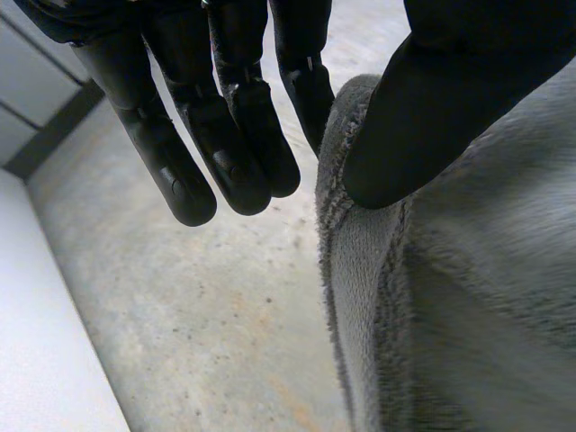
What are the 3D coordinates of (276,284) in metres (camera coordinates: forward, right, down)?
(0.570, -0.020, 0.106)

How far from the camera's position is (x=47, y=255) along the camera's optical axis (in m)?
0.84

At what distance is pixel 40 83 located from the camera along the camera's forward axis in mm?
1055

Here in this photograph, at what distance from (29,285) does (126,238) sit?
19.9cm

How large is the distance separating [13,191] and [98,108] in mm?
371

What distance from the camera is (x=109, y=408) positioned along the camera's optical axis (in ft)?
1.87

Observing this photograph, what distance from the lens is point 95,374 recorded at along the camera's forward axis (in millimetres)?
610

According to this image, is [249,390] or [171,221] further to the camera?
[171,221]

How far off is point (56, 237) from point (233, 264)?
58.5cm

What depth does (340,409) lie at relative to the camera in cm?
44.5

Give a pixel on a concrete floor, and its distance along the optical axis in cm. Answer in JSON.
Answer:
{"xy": [208, 315], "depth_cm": 59.9}

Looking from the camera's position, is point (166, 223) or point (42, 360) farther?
point (166, 223)

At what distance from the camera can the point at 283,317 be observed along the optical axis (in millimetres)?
538

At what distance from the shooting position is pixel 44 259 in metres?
0.81

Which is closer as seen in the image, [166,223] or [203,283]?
[203,283]

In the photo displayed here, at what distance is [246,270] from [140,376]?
0.833 ft

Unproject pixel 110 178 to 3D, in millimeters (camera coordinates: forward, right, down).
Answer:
(938, -476, -108)

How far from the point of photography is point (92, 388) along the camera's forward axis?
0.58 meters
